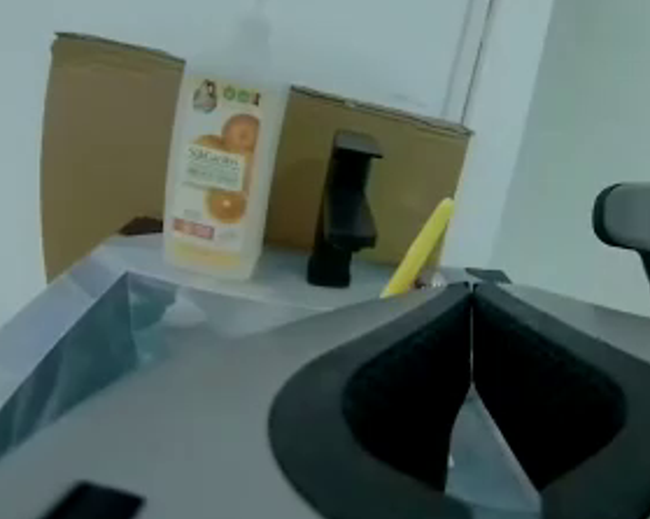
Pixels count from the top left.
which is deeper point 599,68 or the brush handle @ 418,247 point 599,68
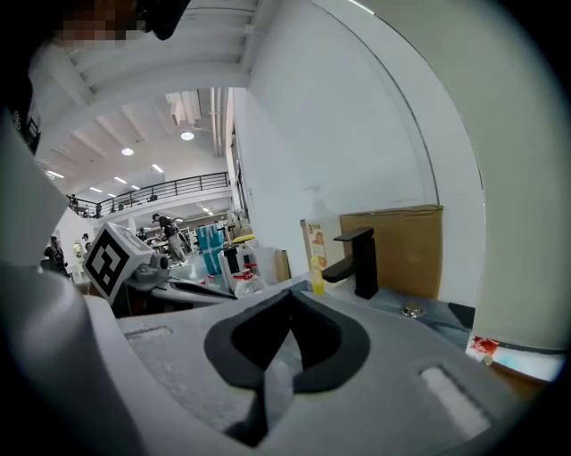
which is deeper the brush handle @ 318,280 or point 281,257 point 281,257
